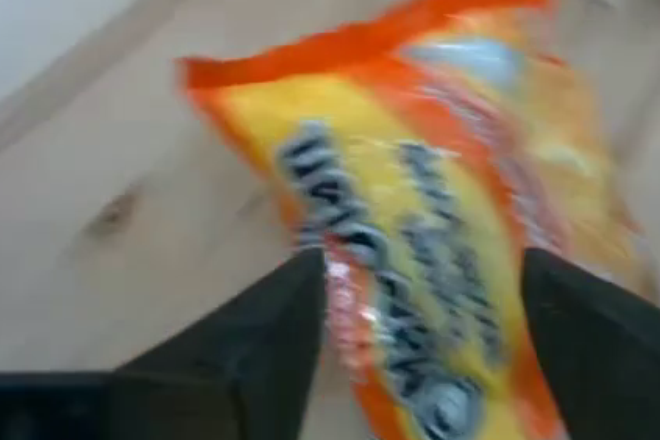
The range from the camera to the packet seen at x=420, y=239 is 5 inches.
